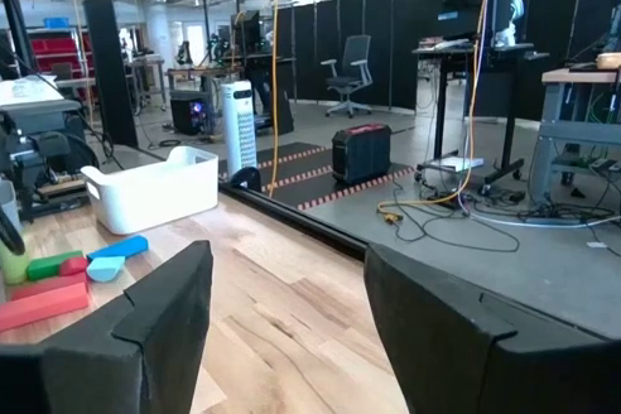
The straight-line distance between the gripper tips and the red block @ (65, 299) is 38.7 cm.
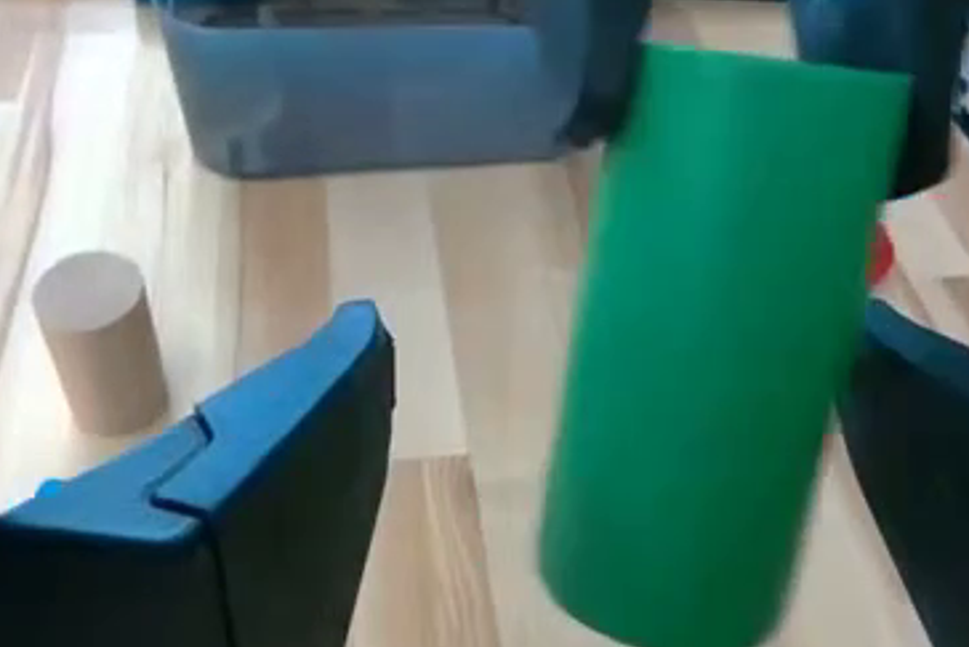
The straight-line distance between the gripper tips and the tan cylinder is 20.0 cm.
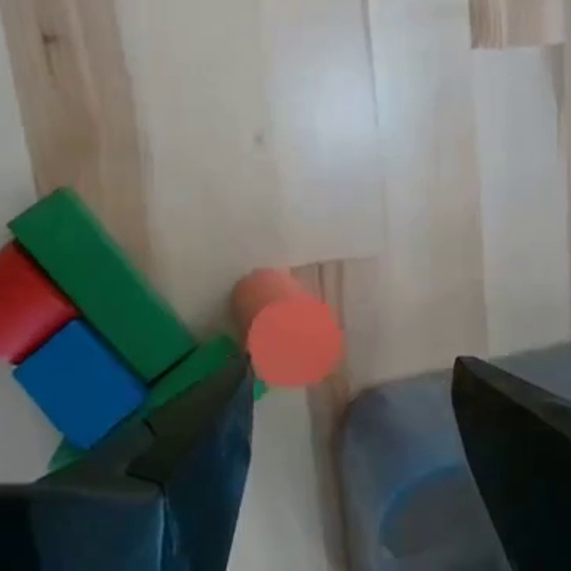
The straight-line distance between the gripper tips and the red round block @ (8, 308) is 13.0 cm.
